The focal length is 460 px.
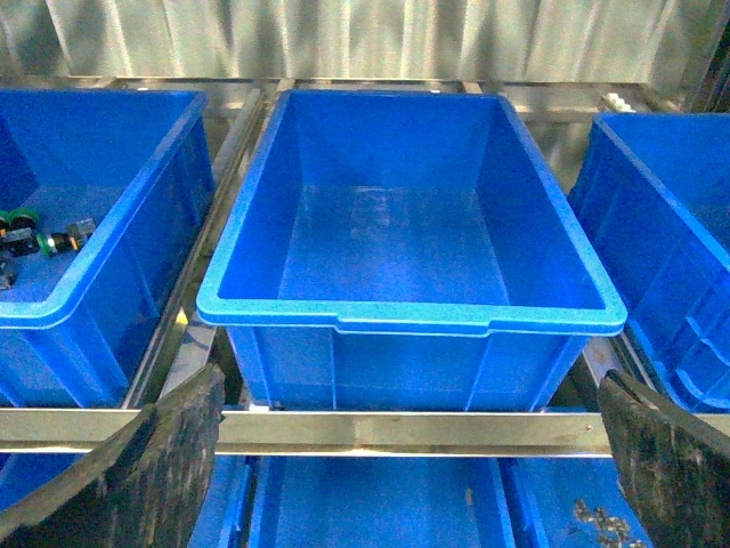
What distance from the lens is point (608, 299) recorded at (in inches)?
15.32

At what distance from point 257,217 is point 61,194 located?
481 millimetres

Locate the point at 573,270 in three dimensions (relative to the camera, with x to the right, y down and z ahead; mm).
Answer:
(204, -10, 445)

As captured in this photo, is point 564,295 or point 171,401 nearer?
point 171,401

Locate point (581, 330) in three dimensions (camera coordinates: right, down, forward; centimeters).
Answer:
(17.7, 4.1, 37.1)

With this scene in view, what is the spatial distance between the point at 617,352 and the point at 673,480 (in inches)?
19.92

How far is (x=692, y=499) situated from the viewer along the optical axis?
2.97 inches

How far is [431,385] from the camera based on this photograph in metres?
0.461

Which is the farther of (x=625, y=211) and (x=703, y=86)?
(x=703, y=86)

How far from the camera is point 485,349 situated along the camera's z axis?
1.347ft

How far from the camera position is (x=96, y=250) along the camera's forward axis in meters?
0.418

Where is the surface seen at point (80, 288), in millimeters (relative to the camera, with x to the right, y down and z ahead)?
(-244, 7, 388)

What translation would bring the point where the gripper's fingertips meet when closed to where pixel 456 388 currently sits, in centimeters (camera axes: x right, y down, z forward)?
(8.5, 8.9, 36.3)

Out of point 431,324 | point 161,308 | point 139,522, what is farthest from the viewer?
point 161,308

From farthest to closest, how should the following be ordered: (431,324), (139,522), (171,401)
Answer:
(431,324) → (171,401) → (139,522)

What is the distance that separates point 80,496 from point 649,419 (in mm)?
97

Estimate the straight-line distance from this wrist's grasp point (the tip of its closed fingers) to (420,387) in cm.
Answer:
37.7

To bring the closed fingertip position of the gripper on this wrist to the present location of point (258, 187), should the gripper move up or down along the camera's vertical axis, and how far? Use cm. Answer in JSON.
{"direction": "up", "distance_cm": 13.1}

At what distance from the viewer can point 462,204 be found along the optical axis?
808mm

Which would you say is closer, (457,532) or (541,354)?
(541,354)

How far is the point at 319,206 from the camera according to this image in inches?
31.74

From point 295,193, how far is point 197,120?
7.36 inches

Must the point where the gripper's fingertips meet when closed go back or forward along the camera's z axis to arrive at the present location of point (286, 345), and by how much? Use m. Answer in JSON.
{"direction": "forward", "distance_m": 0.310}

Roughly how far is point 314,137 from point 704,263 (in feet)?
1.937

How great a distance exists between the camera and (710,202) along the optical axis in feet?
2.660

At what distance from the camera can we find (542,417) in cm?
43.4

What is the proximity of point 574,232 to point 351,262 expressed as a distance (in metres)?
0.322
